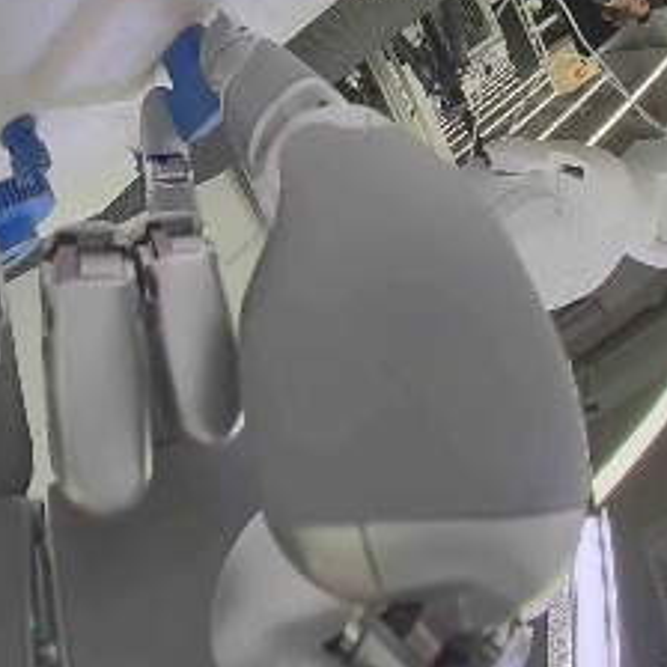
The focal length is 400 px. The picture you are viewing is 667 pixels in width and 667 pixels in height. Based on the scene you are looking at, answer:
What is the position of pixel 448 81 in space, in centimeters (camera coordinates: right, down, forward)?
(22.1, -34.9, 65.7)

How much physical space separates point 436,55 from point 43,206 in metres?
0.711

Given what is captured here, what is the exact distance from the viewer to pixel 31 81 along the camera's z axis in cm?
8.2

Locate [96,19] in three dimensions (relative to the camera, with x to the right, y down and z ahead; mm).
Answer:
(-63, -65, 79)

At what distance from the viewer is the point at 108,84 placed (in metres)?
0.113

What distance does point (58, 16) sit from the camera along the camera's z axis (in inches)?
2.69

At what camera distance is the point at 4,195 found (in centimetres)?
12.0

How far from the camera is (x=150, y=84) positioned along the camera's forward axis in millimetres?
132

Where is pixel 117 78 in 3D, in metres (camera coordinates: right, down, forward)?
(-0.075, -0.069, 0.113)

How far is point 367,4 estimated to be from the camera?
269 mm

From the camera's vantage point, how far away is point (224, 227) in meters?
1.282

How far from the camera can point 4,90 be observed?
0.252ft

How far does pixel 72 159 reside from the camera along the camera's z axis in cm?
15.6

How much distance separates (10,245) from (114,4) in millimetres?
104
